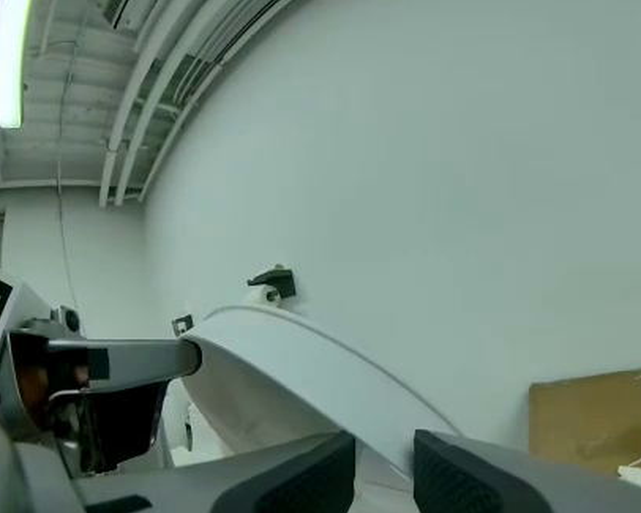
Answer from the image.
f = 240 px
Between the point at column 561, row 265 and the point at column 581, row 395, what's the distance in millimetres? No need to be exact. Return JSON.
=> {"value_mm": 287}
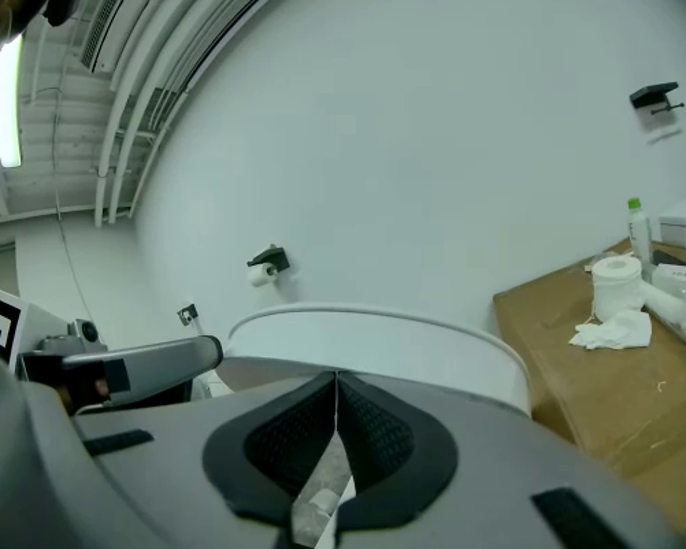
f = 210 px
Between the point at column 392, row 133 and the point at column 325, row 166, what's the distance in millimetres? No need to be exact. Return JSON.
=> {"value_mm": 271}
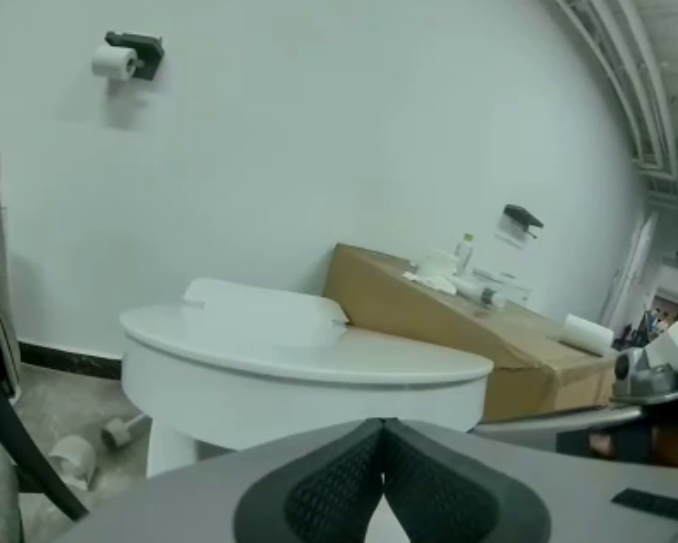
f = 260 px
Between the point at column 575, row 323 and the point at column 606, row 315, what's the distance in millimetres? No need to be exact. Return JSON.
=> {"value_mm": 3492}
